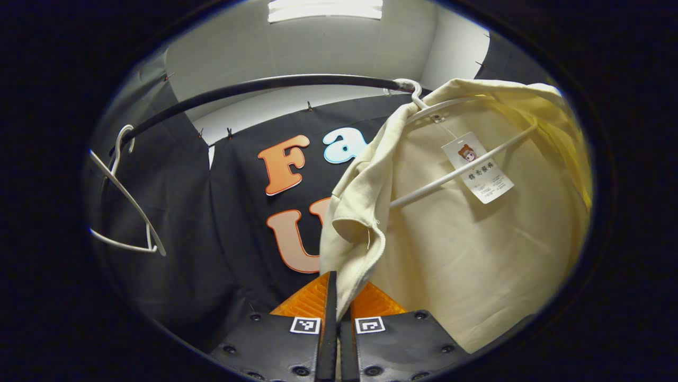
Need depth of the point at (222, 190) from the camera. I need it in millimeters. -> 729
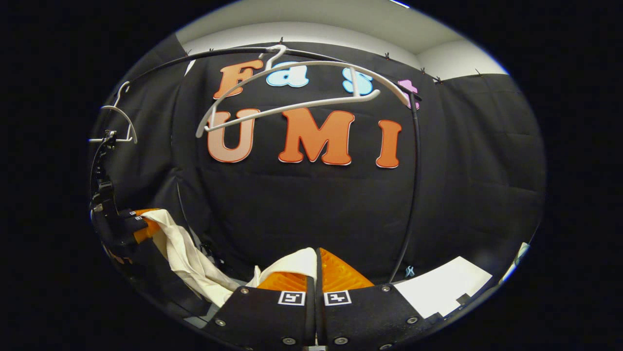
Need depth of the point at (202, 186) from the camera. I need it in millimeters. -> 759
